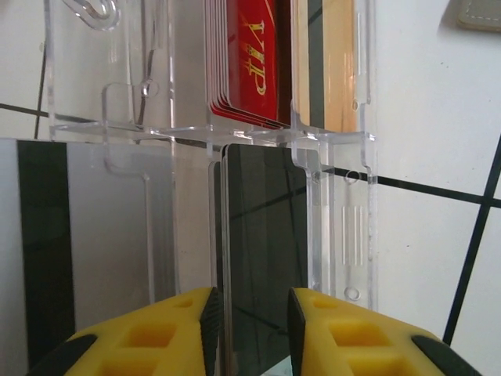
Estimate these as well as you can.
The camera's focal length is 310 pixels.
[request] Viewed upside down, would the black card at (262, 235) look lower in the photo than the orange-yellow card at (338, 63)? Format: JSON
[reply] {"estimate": "no"}
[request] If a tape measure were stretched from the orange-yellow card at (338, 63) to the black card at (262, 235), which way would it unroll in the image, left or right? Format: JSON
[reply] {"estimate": "left"}
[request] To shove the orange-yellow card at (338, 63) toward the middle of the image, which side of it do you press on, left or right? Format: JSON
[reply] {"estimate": "right"}
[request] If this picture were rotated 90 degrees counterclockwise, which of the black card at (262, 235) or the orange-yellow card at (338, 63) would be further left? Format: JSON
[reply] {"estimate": "the orange-yellow card"}
